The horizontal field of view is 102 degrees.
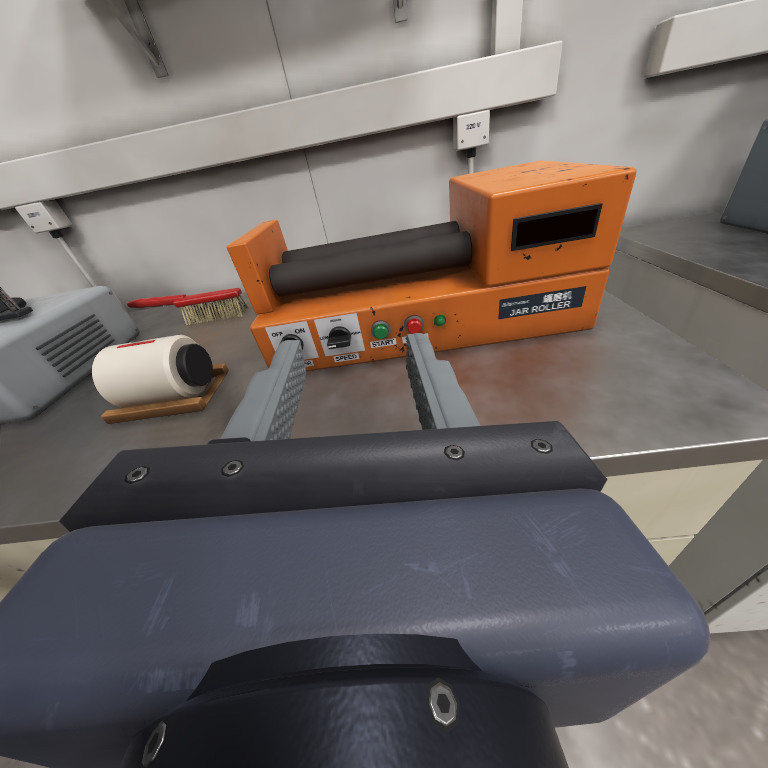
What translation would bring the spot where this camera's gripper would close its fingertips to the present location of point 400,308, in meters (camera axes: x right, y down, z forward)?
(0.039, -0.094, 0.289)

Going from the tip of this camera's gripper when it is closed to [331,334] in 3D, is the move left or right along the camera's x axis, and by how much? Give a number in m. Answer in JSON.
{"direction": "left", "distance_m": 0.063}

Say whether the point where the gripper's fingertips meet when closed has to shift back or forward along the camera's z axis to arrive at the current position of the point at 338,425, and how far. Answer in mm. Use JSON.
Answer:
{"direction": "forward", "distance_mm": 241}

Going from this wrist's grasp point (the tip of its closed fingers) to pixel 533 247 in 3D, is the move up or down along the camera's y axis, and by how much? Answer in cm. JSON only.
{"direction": "up", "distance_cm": 16.0}

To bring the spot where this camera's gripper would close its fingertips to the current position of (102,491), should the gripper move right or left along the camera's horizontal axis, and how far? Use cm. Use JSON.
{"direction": "left", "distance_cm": 4.4}

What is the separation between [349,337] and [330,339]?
2.8 cm

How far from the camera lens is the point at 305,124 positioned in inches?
26.11

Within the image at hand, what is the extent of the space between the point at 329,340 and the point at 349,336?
3.0 centimetres

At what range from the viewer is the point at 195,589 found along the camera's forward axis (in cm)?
4.9

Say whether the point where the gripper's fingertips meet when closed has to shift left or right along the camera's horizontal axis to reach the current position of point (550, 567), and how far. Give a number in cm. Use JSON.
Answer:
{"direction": "right", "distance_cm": 4.2}

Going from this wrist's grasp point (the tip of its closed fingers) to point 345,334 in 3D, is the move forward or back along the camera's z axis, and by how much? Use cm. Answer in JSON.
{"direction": "forward", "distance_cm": 30.1}

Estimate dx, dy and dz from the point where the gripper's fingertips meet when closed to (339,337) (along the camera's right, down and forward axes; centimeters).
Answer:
(-5.1, -5.3, 29.6)

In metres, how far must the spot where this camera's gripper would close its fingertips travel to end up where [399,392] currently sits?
0.278

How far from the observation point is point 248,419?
0.103 meters

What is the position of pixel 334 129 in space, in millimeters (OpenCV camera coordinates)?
(-106, -546, 669)

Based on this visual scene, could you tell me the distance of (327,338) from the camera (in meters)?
0.477

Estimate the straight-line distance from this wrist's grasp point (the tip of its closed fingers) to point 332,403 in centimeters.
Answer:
28.8

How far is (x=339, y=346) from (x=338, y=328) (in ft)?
0.092

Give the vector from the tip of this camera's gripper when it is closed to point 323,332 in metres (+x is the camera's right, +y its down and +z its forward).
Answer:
(-0.077, -0.062, 0.309)

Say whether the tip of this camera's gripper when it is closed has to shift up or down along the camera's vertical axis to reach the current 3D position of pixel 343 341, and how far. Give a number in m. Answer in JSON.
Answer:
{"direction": "up", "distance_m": 0.045}
